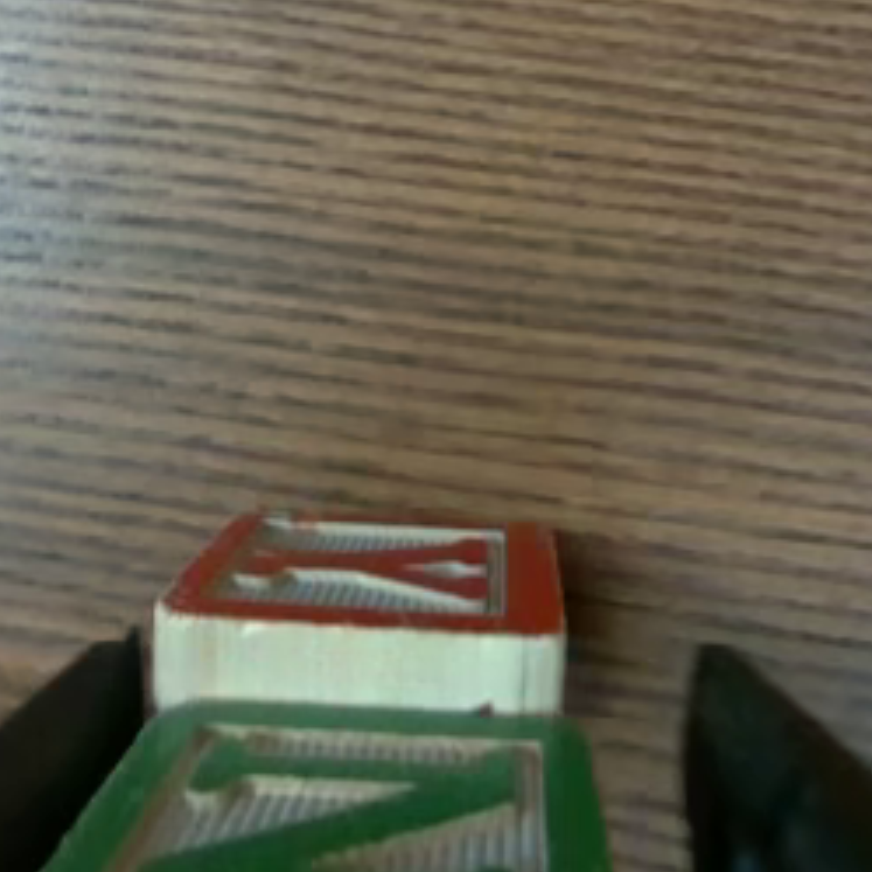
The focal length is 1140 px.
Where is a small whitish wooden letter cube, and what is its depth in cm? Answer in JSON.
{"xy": [327, 611], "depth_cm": 8.2}
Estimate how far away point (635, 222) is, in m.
0.108
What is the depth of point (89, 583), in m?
0.114
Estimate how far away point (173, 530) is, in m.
0.113
